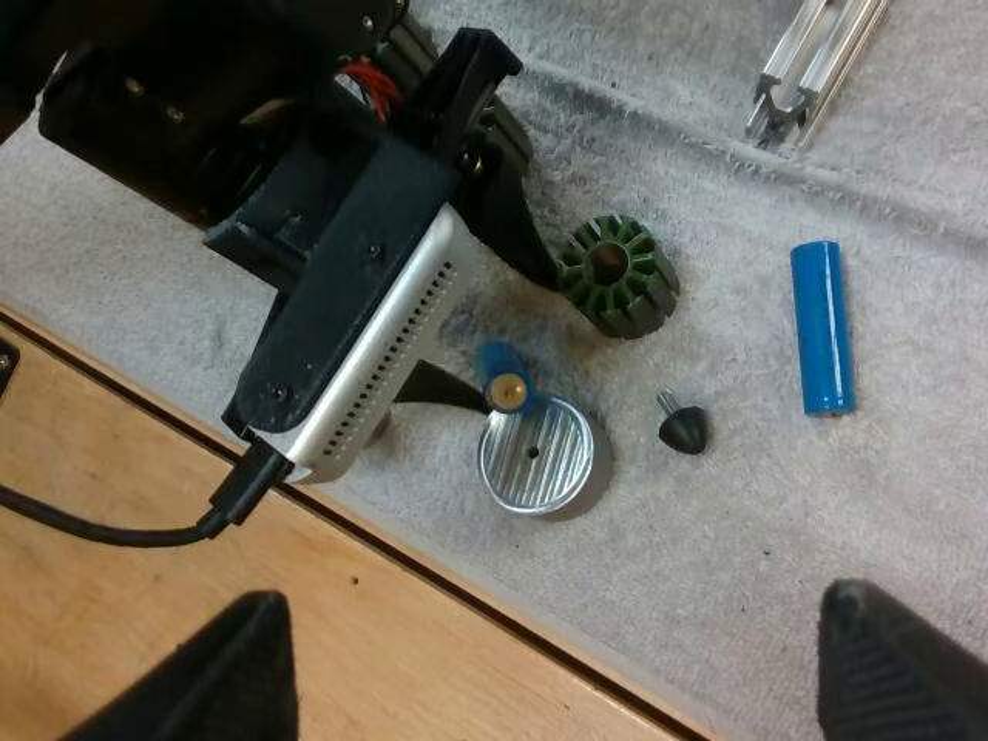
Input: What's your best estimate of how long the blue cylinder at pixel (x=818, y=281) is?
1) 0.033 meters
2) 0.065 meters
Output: 2
